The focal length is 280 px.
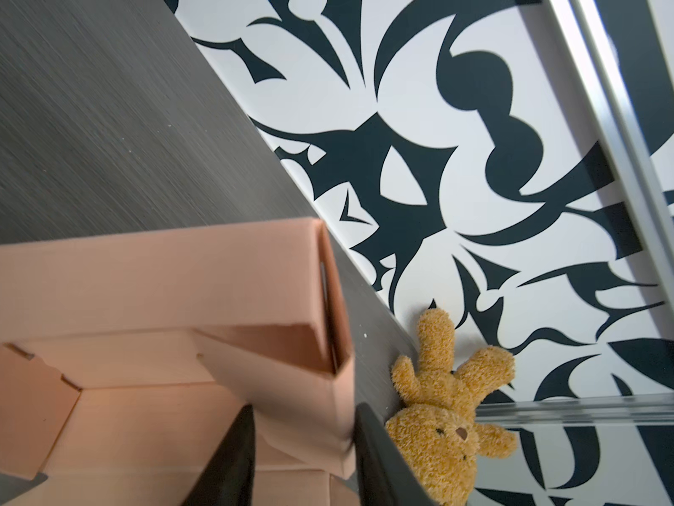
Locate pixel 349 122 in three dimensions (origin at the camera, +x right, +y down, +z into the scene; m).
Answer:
(0.019, -0.209, 0.492)

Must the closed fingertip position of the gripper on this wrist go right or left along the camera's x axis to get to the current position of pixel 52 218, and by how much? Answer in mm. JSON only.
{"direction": "left", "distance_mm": 238}

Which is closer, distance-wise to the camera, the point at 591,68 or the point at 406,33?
the point at 591,68

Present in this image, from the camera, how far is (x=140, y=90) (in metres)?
0.335

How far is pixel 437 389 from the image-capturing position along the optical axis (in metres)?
0.533

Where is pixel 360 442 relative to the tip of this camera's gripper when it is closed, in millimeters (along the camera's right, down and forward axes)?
(18, 1, -9)

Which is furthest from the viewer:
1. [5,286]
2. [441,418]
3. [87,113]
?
[441,418]

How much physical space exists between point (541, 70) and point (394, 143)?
0.198 m

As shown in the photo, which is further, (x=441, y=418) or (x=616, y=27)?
(x=441, y=418)

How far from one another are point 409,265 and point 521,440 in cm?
47.0

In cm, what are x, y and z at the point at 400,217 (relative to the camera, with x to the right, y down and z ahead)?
(11.8, -6.3, 55.9)

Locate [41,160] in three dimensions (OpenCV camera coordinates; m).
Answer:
(-0.269, -0.079, 0.230)

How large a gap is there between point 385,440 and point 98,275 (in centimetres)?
8.3

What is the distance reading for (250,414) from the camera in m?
0.083

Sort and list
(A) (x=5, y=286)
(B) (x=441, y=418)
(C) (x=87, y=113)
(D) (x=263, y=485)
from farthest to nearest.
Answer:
1. (B) (x=441, y=418)
2. (C) (x=87, y=113)
3. (D) (x=263, y=485)
4. (A) (x=5, y=286)

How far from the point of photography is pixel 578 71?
37.1 centimetres

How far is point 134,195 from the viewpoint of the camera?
11.22 inches

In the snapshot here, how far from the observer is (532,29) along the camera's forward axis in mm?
383

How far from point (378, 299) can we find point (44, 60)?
0.591 metres

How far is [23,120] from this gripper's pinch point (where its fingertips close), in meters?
0.348

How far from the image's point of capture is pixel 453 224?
0.541m

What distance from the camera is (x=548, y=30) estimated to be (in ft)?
1.250

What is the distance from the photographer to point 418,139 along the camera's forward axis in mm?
482

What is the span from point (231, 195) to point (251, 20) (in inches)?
10.89

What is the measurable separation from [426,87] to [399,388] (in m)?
0.472

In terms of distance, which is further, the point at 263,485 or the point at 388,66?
the point at 388,66

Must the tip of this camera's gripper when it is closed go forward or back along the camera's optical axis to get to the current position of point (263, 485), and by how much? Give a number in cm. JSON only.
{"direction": "forward", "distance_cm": 2.4}
